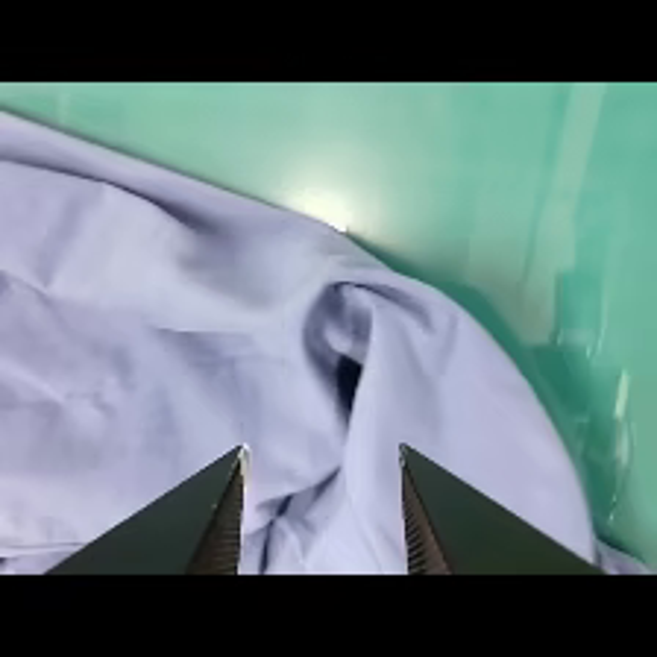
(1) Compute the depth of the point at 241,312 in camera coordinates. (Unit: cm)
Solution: I'd estimate 32.6 cm.
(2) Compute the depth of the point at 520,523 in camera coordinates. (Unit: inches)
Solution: About 4.9 in.
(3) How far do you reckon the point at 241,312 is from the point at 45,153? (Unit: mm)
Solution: Straight line: 164 mm.
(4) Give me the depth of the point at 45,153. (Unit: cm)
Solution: It's 38.8 cm away.
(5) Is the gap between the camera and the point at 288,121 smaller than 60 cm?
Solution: Yep.
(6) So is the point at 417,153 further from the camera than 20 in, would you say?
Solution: Nope.
